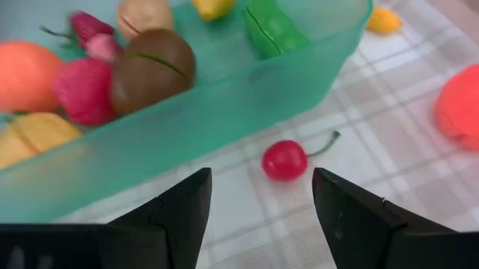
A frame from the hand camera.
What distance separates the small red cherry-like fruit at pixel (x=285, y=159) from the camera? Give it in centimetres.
approx. 13.3 centimetres
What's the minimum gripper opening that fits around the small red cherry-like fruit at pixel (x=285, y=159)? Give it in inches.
approx. 1.0 inches
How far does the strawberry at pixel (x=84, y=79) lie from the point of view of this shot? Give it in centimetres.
approx. 15.4 centimetres
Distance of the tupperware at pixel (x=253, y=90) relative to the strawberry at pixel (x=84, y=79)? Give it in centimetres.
approx. 11.4 centimetres
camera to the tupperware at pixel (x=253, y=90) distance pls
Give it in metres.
approx. 0.118 metres
